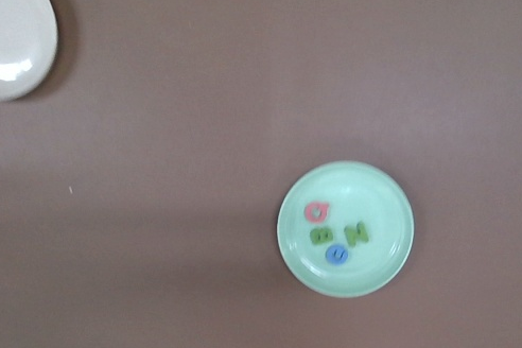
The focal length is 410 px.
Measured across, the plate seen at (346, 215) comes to 197 mm.
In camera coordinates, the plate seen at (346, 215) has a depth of 613 mm.
